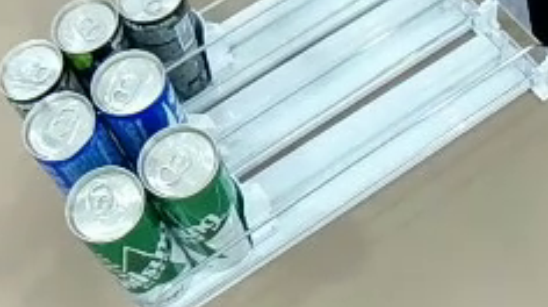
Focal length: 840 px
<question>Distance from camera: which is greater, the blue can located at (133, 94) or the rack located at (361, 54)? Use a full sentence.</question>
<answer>Between the rack located at (361, 54) and the blue can located at (133, 94), the one that lies farther from the camera is the rack.</answer>
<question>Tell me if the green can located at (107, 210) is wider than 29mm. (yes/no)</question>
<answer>yes</answer>
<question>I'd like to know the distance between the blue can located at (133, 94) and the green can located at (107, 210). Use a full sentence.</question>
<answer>As the crow flies, the blue can located at (133, 94) to the green can located at (107, 210) is 84mm.</answer>
